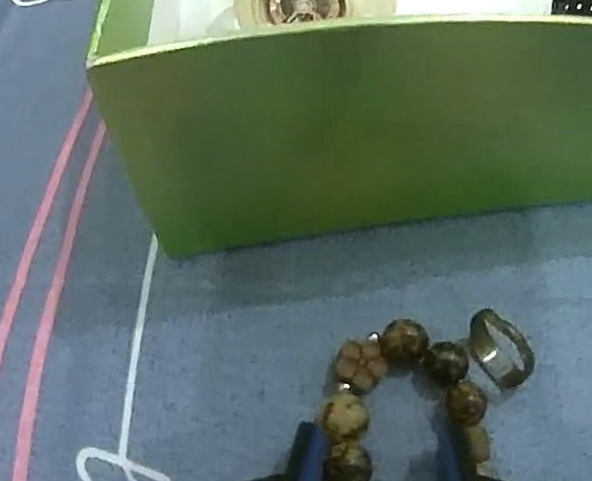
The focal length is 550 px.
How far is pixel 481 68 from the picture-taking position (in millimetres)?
112

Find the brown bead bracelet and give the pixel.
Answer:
[350, 465]

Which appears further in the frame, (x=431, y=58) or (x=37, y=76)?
(x=37, y=76)

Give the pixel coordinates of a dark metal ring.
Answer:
(499, 352)

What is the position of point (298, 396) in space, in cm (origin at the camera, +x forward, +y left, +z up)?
(13.5, 0.0, -3.9)

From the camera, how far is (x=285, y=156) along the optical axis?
12.9 centimetres

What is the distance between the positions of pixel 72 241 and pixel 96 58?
0.265 feet

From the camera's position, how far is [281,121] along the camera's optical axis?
0.394 feet

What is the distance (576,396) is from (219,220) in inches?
4.18

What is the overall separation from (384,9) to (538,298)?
0.404 ft

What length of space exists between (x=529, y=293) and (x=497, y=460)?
0.163 feet

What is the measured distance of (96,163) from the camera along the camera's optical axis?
0.601 feet

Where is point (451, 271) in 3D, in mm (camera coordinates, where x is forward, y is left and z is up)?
(152, -44, -9)

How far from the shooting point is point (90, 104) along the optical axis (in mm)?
202

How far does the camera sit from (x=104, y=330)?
14.8 cm

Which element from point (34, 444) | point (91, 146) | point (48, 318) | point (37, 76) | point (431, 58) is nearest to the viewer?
point (431, 58)

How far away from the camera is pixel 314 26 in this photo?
100 millimetres

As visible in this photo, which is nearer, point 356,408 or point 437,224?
point 356,408

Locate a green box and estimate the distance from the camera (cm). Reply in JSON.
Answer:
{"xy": [467, 150], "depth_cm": 13.5}

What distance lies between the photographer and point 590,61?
0.364 ft
